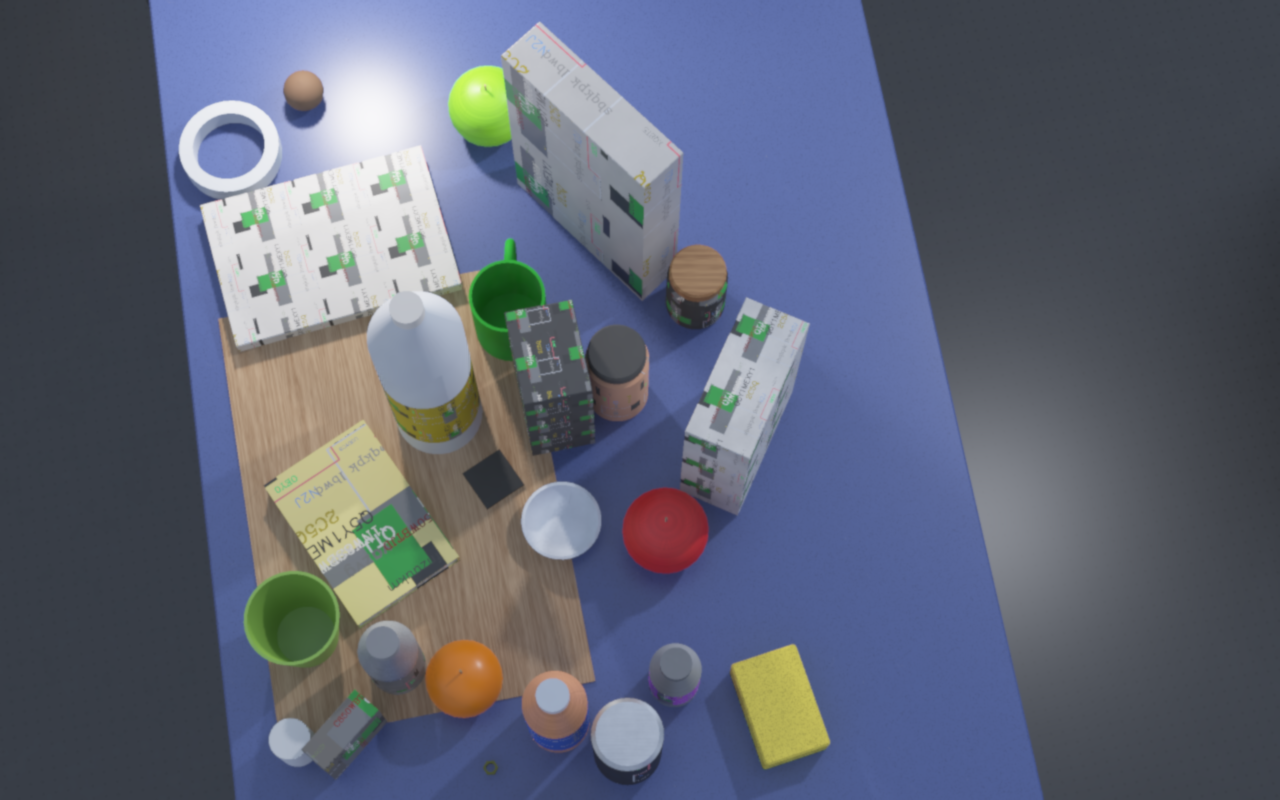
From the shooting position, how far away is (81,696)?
9.376ft

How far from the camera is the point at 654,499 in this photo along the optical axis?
191.2 centimetres

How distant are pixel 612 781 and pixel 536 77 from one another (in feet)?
2.197

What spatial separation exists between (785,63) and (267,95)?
1.828ft

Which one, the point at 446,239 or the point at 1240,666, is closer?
the point at 446,239

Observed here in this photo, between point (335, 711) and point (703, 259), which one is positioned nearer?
point (335, 711)

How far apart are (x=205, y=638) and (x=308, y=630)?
100.4 cm

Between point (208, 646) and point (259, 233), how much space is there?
1014mm

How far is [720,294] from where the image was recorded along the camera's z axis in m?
1.970

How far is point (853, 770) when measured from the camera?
190.6 cm

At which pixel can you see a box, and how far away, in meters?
[593, 160], 1.827 meters

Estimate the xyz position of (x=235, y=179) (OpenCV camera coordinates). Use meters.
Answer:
(-0.422, -0.230, 2.062)

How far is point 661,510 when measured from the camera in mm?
1903

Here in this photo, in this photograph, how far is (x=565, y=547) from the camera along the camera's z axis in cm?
196.3

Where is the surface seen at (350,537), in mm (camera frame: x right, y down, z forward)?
(-286, 136, 1952)

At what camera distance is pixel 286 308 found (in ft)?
6.644

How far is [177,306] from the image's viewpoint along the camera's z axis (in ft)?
9.968

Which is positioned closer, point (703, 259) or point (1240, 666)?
point (703, 259)
